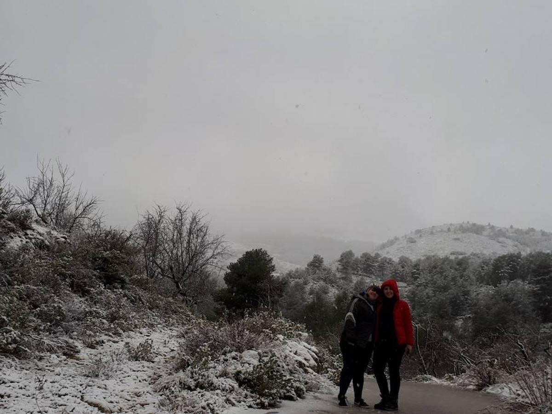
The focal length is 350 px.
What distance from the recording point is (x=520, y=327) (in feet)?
123

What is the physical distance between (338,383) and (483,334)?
38921 mm

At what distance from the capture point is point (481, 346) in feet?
83.5

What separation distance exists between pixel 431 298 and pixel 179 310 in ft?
174

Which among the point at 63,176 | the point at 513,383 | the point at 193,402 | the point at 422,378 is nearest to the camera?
the point at 193,402

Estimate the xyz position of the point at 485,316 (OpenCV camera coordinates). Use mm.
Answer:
(26312, 13747, 44344)

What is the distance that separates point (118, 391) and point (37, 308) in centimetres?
281

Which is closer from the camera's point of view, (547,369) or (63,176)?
(547,369)

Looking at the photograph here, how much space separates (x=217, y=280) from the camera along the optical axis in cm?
4209

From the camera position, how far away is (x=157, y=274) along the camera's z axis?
69.9ft

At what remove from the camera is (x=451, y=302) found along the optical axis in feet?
185

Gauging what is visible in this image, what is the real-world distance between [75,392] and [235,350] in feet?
8.53

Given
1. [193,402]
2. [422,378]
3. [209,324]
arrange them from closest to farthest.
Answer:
1. [193,402]
2. [209,324]
3. [422,378]

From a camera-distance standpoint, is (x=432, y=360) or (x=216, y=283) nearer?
(x=432, y=360)

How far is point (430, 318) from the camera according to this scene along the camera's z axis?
43562 millimetres

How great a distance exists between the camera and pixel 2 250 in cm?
761

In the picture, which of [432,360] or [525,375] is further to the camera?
[432,360]

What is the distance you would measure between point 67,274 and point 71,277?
13cm

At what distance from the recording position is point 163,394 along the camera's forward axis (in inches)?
205

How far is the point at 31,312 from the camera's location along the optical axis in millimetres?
6398

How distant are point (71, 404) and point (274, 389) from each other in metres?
2.67

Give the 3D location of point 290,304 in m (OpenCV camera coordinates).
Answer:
(2.21, 14.94, 54.09)

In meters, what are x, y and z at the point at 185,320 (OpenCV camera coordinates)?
(-3.04, 3.84, 11.92)
